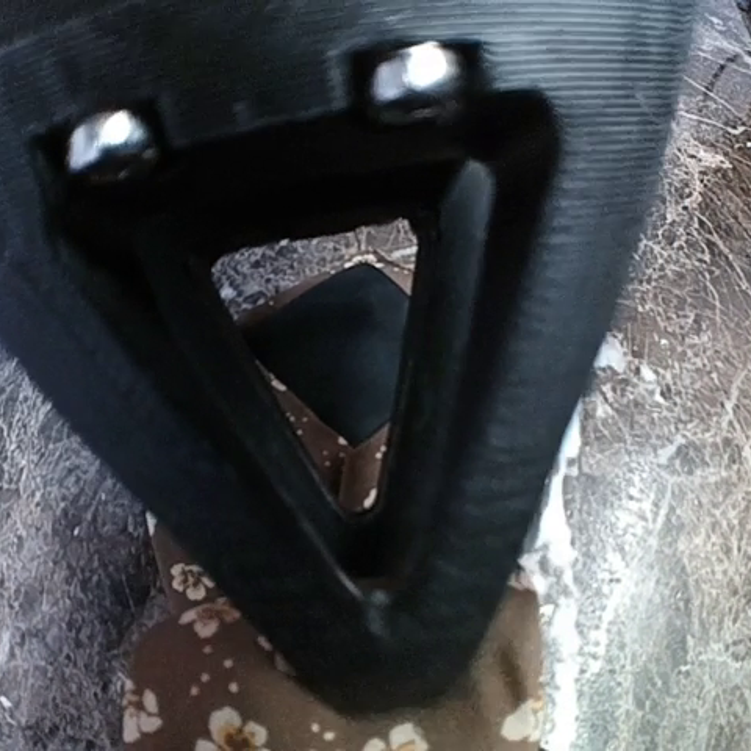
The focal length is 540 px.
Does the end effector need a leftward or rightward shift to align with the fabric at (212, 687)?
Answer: Left
